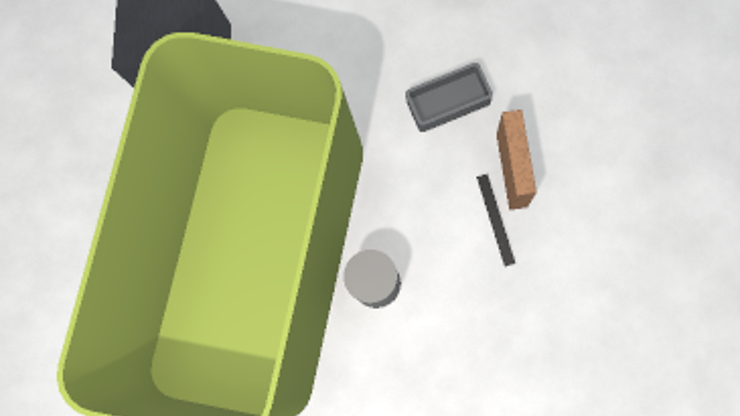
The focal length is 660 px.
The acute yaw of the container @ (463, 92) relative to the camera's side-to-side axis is 22 deg.
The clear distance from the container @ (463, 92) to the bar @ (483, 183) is 56 mm.
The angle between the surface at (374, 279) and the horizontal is 0 deg.
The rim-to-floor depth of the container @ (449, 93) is 15 mm.
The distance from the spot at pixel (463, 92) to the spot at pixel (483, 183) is 84 mm.
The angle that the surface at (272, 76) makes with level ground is 90 deg.
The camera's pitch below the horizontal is 76 deg.
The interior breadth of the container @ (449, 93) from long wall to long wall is 29 mm.
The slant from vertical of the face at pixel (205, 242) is 90 deg.
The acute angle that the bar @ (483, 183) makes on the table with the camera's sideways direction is 75 deg.
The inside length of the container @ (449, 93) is 63 mm.
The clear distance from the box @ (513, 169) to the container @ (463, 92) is 27 mm.
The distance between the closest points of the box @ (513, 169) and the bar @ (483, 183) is 9 mm.
